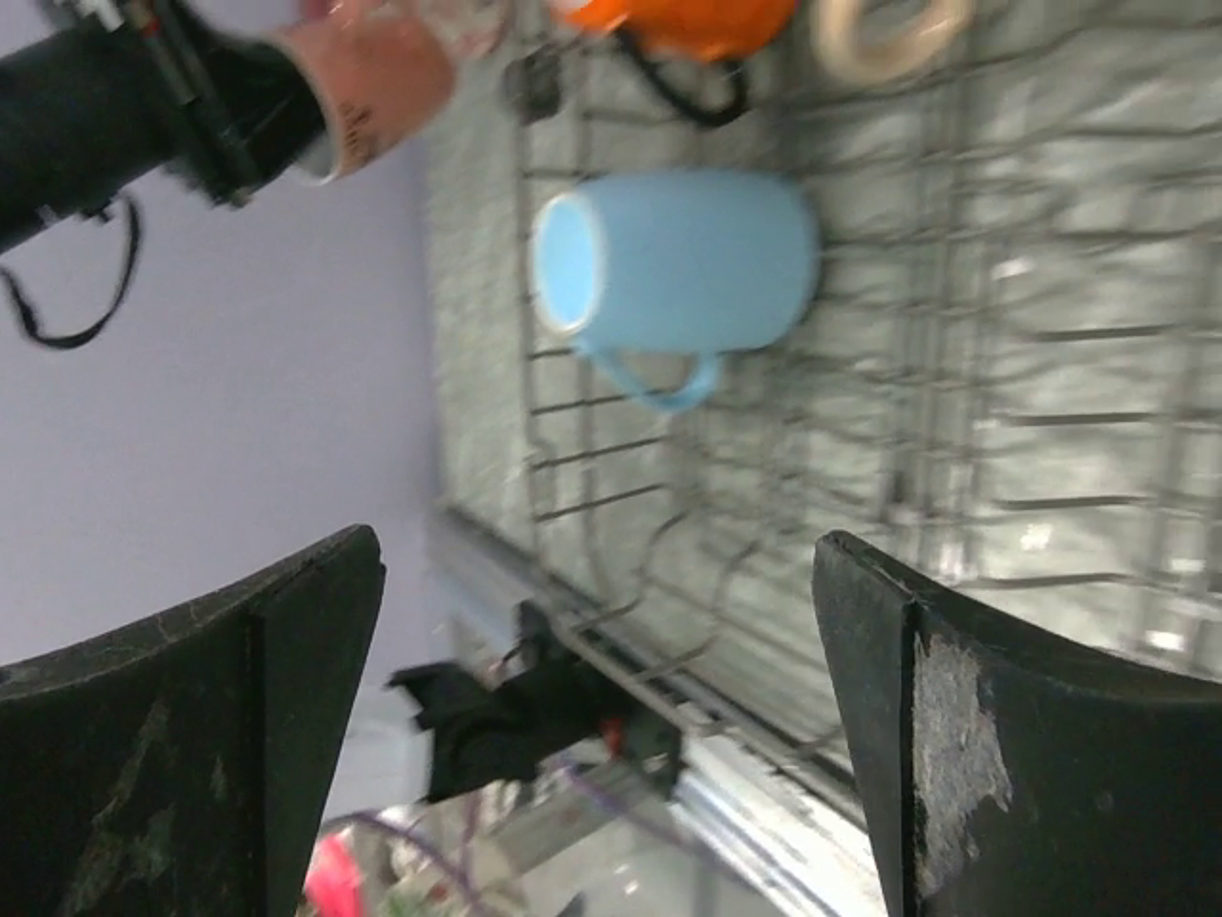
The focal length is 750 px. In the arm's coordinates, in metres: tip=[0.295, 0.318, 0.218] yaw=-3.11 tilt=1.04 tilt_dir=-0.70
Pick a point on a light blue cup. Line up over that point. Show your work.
Light blue cup: at (694, 262)
Spot straight below the gripper: (1060, 409)
Gap right in the image: about -0.114 m
Gap up in the image: about 0.050 m
Image right, in the arm's axes = (cos(yaw), sin(yaw)) = (cos(-3.11), sin(-3.11)) = (-1.000, -0.032)
Image up, in the arm's axes = (-sin(yaw), cos(yaw)) = (0.032, -1.000)
Move = gap right * image right + gap up * image up = -0.114 * (-1.000, -0.032) + 0.050 * (0.032, -1.000) = (0.116, -0.046) m
Goal = tip + move = (0.295, 0.318) + (0.116, -0.046) = (0.411, 0.272) m
Distance to move = sqrt(0.116^2 + (-0.046)^2) = 0.125 m
Lined up to begin with (within 0.02 m)? 0.125 >= 0.02, so no
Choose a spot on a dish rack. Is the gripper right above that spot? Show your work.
Dish rack: at (990, 402)
Spot straight below the gripper: (1060, 409)
Gap right in the image: about -0.026 m
Gap up in the image: about -0.002 m
Image right, in the arm's axes = (cos(yaw), sin(yaw)) = (cos(-3.11), sin(-3.11)) = (-1.000, -0.032)
Image up, in the arm's axes = (-sin(yaw), cos(yaw)) = (0.032, -1.000)
Move = gap right * image right + gap up * image up = -0.026 * (-1.000, -0.032) + (-0.002) * (0.032, -1.000) = (0.026, 0.003) m
Goal = tip + move = (0.295, 0.318) + (0.026, 0.003) = (0.321, 0.321) m
Distance to move = sqrt(0.026^2 + 0.003^2) = 0.026 m
Lined up (within 0.02 m)? 0.026 >= 0.02, so no
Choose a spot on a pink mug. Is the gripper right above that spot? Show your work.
Pink mug: at (379, 75)
Spot straight below the gripper: (1060, 409)
Gap right in the image: about -0.250 m
Gap up in the image: about 0.130 m
Image right, in the arm's axes = (cos(yaw), sin(yaw)) = (cos(-3.11), sin(-3.11)) = (-1.000, -0.032)
Image up, in the arm's axes = (-sin(yaw), cos(yaw)) = (0.032, -1.000)
Move = gap right * image right + gap up * image up = -0.250 * (-1.000, -0.032) + 0.130 * (0.032, -1.000) = (0.254, -0.122) m
Goal = tip + move = (0.295, 0.318) + (0.254, -0.122) = (0.549, 0.196) m
Distance to move = sqrt(0.254^2 + (-0.122)^2) = 0.282 m
Lined up (within 0.02 m)? 0.282 >= 0.02, so no
